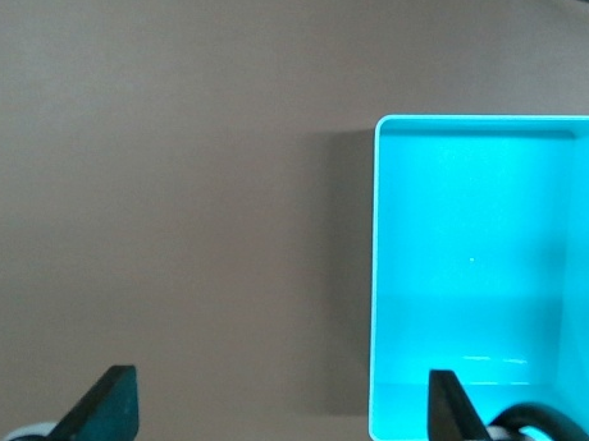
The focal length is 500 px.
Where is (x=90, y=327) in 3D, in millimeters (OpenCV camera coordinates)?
(-239, 126, 597)

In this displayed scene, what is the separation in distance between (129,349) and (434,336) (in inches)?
14.06

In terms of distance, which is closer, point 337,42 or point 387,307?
point 337,42

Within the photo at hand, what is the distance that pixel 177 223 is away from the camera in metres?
0.57

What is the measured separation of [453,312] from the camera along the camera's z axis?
1.858ft

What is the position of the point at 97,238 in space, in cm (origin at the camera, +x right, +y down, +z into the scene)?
(-22.4, 2.0, 57.8)

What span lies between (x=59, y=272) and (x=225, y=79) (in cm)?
29.5

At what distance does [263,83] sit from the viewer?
0.54m

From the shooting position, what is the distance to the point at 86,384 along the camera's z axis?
1.998 feet

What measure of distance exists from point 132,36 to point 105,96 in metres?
0.07

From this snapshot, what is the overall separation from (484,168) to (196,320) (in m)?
0.37

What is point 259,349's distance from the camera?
1.932 feet

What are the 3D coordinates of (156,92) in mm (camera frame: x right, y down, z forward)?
(-151, -141, 546)

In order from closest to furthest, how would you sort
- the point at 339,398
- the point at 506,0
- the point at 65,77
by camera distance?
1. the point at 506,0
2. the point at 65,77
3. the point at 339,398

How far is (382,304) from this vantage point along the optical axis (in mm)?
569

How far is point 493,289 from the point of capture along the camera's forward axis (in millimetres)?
559

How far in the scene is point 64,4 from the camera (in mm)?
535

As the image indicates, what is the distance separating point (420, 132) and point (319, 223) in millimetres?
150

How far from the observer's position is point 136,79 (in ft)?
1.79

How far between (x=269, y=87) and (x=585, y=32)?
347 mm

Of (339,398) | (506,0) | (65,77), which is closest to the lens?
(506,0)

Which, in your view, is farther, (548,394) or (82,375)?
(82,375)

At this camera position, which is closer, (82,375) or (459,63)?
(459,63)
